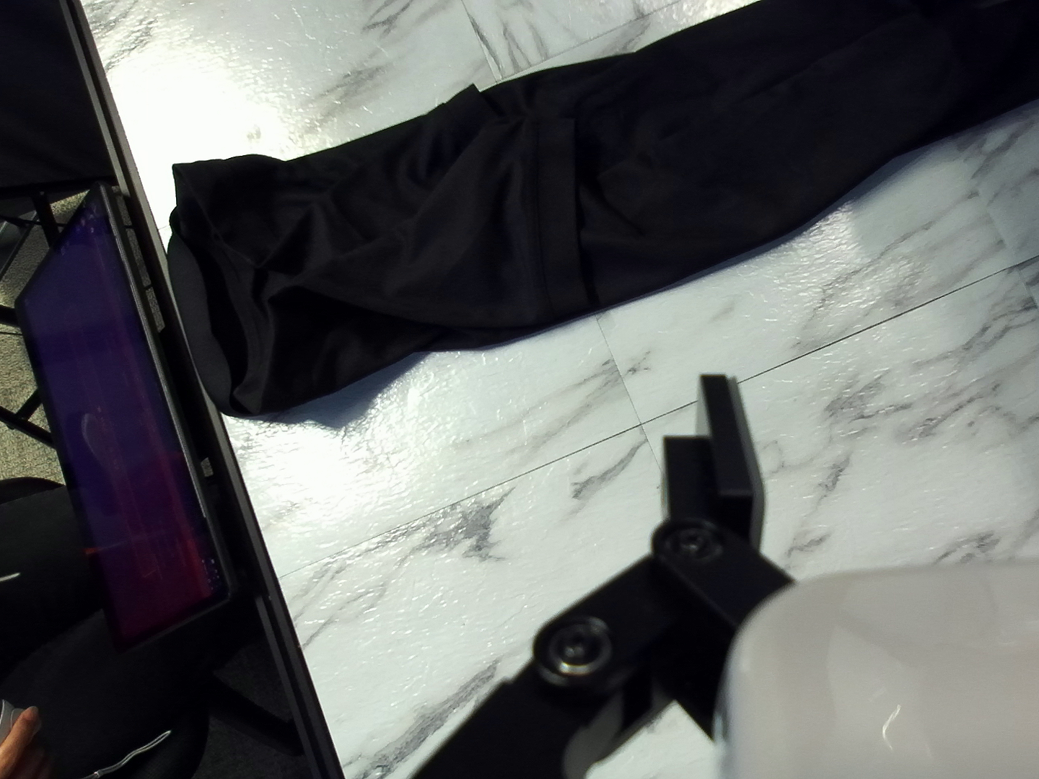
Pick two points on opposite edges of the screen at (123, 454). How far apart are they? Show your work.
Real span ≈ 35.2 cm
Edge pixels: (61, 240), (174, 625)
Apparent span = √((174 − 61)² + (625 − 240)²) = 401 px
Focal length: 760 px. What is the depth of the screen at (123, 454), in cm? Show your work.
Distance = focal length × real span ÷ apparent span = 760 × 35.2 ÷ 401 = 66.7 cm
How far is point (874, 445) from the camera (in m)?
0.564
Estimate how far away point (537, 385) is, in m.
0.590
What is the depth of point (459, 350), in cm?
59.7
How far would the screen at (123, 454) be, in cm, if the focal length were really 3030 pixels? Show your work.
Distance = focal length × real span ÷ apparent span = 3030 × 35.2 ÷ 401 = 266.0 cm
